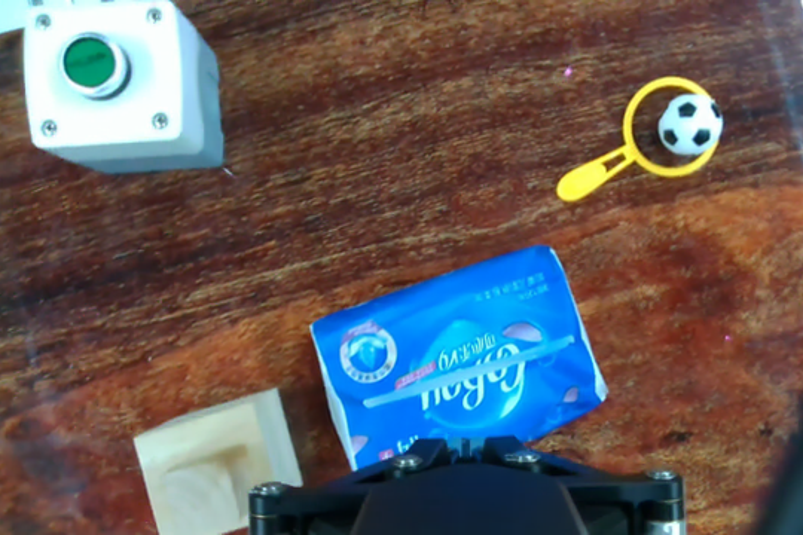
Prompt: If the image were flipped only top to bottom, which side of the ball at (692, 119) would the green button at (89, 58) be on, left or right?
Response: Left.

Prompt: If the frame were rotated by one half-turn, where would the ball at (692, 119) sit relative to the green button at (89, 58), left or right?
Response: Left.

